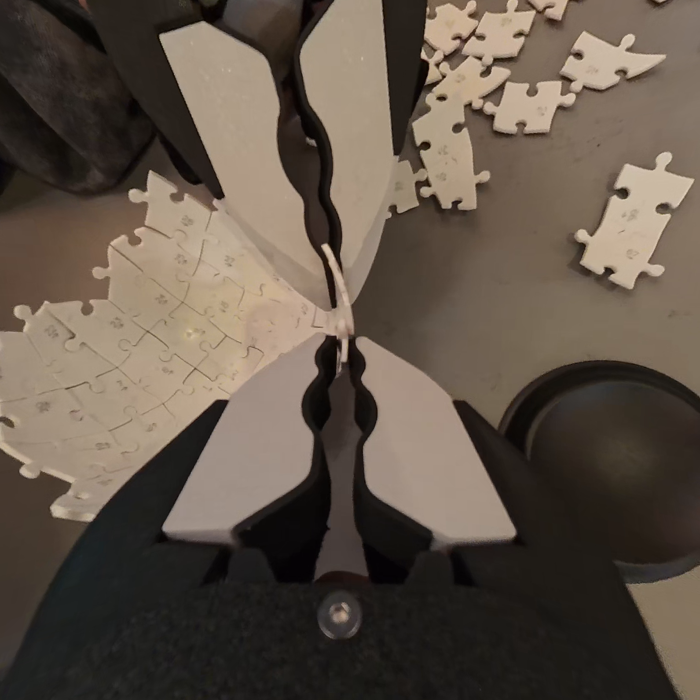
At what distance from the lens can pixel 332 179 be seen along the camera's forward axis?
0.399ft

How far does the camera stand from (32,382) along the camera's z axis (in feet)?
0.438

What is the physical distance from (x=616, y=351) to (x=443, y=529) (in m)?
0.146

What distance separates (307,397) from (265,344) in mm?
93

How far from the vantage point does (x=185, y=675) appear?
0.133ft

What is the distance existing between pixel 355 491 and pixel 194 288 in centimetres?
13.9

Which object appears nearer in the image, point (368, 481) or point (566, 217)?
point (368, 481)

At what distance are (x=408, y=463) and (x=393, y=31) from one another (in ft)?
0.403

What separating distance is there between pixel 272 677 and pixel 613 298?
0.191 metres

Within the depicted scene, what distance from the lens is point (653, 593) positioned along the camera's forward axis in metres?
0.140

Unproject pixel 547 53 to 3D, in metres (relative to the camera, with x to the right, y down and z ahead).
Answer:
(0.103, -0.153, 0.196)

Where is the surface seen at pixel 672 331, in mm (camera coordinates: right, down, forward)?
(141, -7, 159)

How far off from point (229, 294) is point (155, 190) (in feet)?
0.171

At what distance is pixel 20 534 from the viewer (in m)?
0.200

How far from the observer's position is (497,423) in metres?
0.165

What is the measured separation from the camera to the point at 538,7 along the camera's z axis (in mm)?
200

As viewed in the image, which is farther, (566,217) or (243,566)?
(566,217)

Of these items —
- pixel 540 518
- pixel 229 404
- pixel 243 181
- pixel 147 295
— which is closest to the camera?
pixel 540 518

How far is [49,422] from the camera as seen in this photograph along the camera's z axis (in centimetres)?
13.2

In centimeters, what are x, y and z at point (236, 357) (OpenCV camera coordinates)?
(-5.9, 0.5, 18.3)

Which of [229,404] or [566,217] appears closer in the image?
[229,404]

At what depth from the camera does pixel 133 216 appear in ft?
0.752

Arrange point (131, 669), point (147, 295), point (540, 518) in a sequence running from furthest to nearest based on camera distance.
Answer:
point (147, 295), point (540, 518), point (131, 669)
